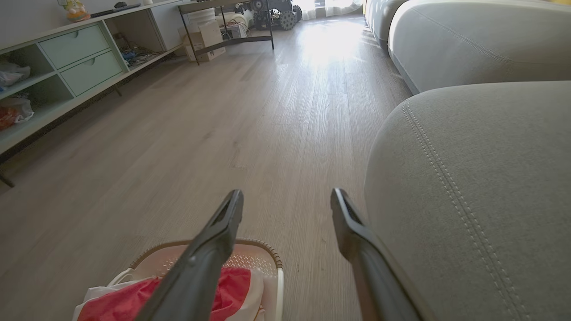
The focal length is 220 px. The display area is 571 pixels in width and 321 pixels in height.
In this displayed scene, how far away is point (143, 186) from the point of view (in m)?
0.818

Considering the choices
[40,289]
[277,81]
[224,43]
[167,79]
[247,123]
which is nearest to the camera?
[40,289]

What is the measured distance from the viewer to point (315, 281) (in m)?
0.482

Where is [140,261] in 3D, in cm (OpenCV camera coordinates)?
(-27.0, 18.9, 41.0)

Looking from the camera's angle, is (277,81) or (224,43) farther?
(224,43)

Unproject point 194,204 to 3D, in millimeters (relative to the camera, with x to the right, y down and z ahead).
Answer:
(-289, 141, 709)

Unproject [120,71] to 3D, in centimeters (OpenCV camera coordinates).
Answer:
(-110.4, -60.1, 146.1)

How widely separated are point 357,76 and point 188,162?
3.440 feet

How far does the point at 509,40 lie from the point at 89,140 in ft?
5.738

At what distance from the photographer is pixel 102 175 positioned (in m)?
0.915

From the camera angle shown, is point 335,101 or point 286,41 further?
point 286,41

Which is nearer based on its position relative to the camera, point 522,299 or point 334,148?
point 522,299

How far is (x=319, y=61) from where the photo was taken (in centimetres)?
160.0

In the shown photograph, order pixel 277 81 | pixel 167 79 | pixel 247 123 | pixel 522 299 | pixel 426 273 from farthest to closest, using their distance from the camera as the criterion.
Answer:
pixel 167 79 > pixel 277 81 > pixel 247 123 > pixel 426 273 > pixel 522 299

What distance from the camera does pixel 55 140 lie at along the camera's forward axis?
4.139ft

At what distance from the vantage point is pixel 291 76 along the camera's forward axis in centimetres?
146.0

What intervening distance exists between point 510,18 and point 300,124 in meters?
0.733

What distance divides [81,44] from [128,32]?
2.239 feet

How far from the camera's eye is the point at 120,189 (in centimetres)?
82.7

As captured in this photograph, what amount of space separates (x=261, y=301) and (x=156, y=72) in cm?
227.2

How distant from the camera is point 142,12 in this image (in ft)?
5.456

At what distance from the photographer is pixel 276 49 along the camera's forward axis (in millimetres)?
2044

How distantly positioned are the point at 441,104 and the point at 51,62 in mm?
1677
